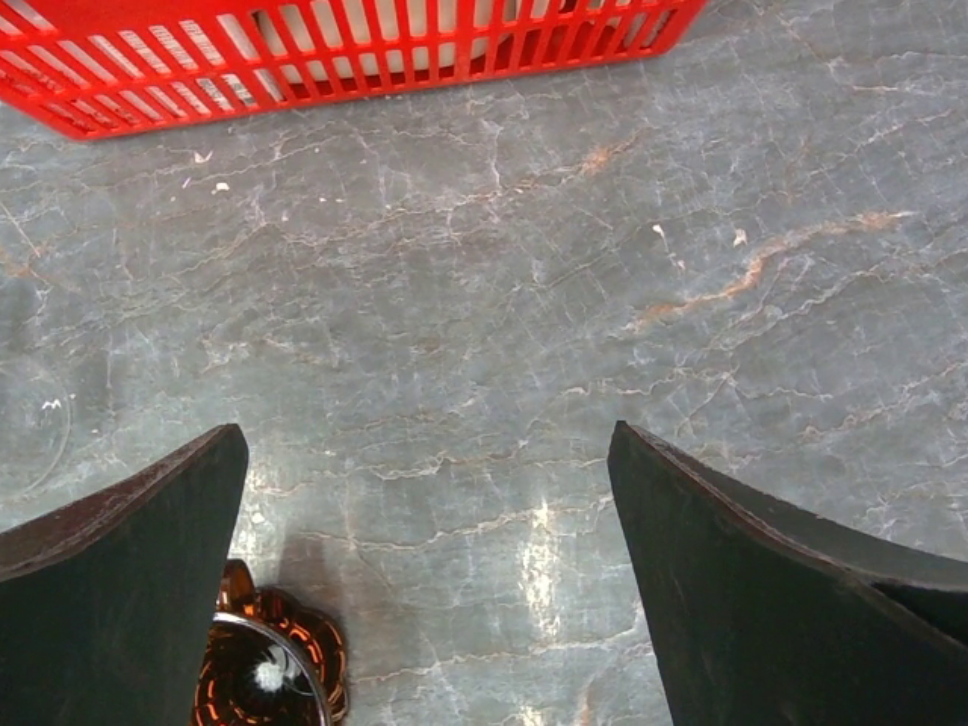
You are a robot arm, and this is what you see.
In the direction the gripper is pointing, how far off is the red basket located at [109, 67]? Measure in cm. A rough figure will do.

24

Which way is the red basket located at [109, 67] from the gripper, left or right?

left

